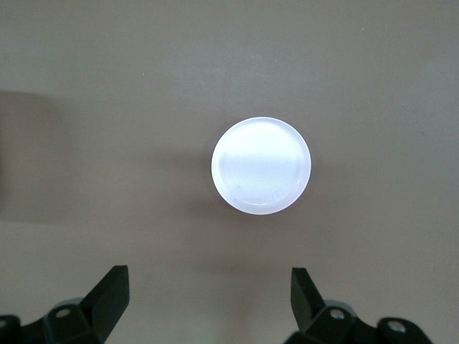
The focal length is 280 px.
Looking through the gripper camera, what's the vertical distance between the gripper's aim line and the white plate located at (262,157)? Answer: 4.7 cm up in the wrist view.
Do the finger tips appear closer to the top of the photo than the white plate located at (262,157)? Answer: No.
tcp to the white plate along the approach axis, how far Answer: 36.8 cm along the approach axis.
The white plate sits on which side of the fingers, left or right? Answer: Right, judging by the image.
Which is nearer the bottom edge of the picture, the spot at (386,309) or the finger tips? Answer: The spot at (386,309) is nearer the bottom of the picture than the finger tips.
